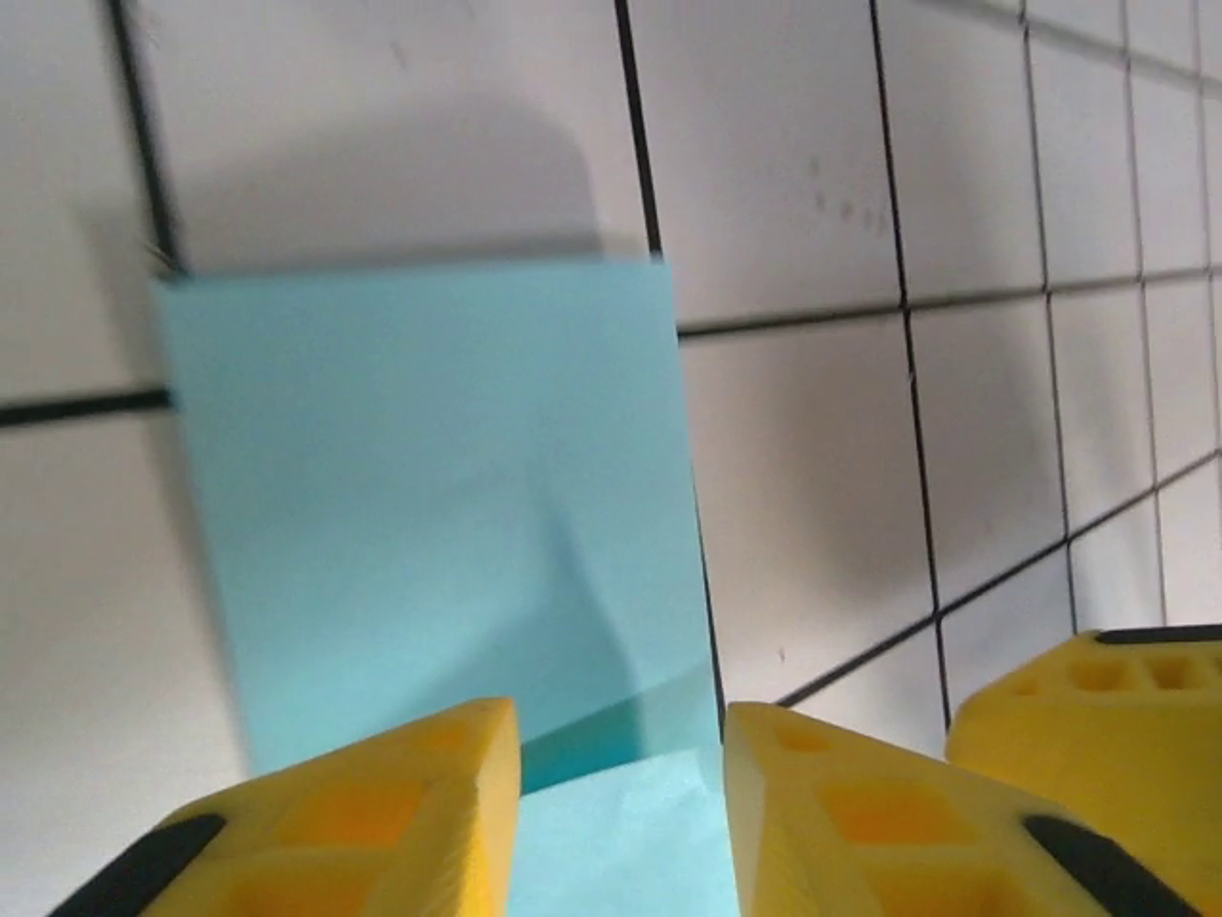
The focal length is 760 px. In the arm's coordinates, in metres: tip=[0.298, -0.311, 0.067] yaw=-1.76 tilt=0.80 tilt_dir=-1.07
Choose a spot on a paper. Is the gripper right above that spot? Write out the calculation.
Paper: pixel (440, 453)
Going straight down, the gripper lands at: (420, 652)
Offset right in the image ≈ 0.003 m
Offset up in the image ≈ 0.036 m
Image right, in the arm's axes = (cos(yaw), sin(yaw)) = (cos(-1.76), sin(-1.76)) = (-0.188, -0.982)
Image up, in the arm's axes = (-sin(yaw), cos(yaw)) = (0.982, -0.188)
Move = offset right × image right + offset up × image up = 0.003 × (-0.188, -0.982) + 0.036 × (0.982, -0.188) = (0.035, -0.010) m
Target = tip + move = (0.298, -0.311) + (0.035, -0.010) = (0.333, -0.321) m
Length of the move = √(0.035² + (-0.010)²) = 0.036 m
Lined up (within 0.02 m)? 0.036 ≥ 0.02, so no
